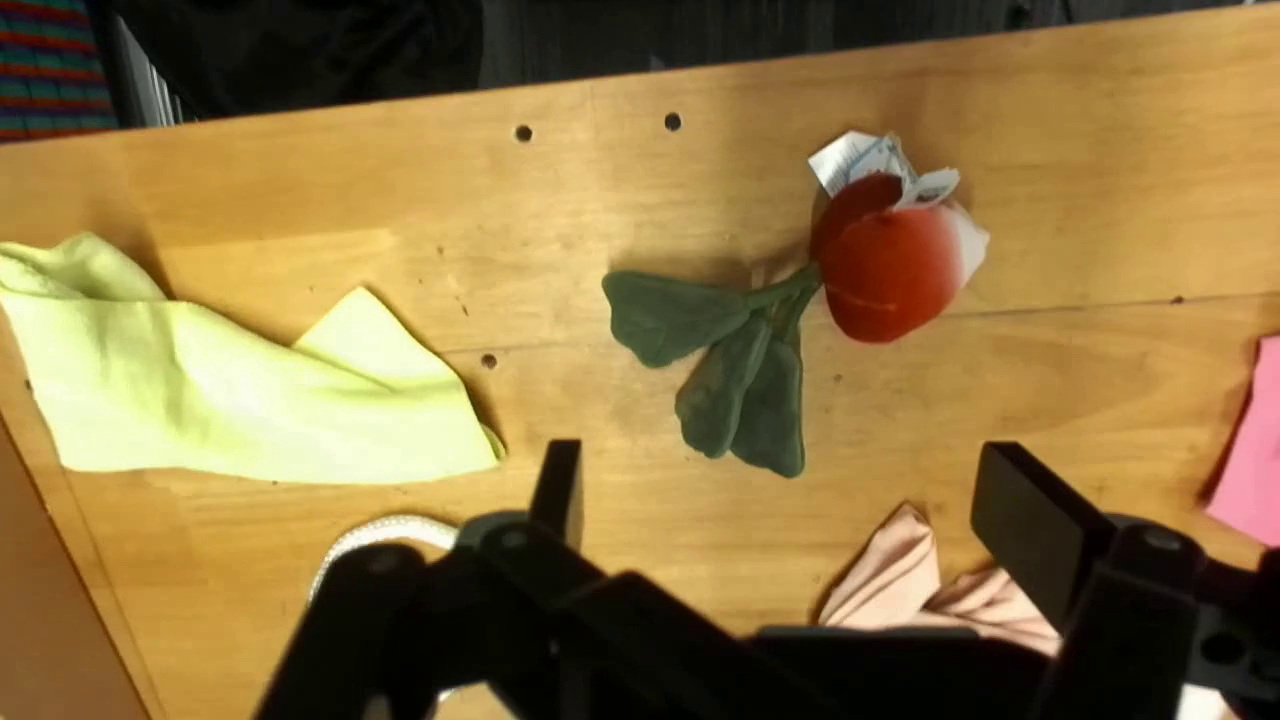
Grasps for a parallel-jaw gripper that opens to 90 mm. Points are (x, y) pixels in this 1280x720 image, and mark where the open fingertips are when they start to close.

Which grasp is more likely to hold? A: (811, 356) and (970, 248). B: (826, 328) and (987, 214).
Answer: B

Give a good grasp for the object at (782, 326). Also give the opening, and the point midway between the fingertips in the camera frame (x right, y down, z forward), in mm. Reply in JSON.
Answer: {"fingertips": [[809, 210], [904, 344]], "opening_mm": 83, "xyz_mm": [104, -42, 357]}

